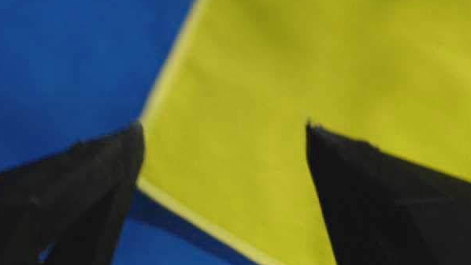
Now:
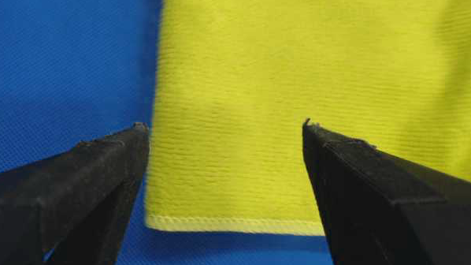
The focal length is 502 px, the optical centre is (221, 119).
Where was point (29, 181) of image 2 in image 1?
on the gripper
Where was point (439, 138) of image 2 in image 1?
out of view
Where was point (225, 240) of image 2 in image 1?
out of view
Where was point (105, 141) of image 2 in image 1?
on the gripper
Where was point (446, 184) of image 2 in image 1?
on the gripper
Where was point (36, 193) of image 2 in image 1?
on the gripper
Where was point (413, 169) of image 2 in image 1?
on the gripper
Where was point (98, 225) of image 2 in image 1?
on the gripper
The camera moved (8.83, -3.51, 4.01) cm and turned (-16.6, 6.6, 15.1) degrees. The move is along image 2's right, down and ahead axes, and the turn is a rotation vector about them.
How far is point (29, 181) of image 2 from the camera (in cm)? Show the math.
Same point in image 1: it moves with the camera, so can't triangulate
Depth: about 9.1 cm
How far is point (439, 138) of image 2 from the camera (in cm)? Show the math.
Same point in image 1: out of view, so can't triangulate
Depth: about 19.7 cm
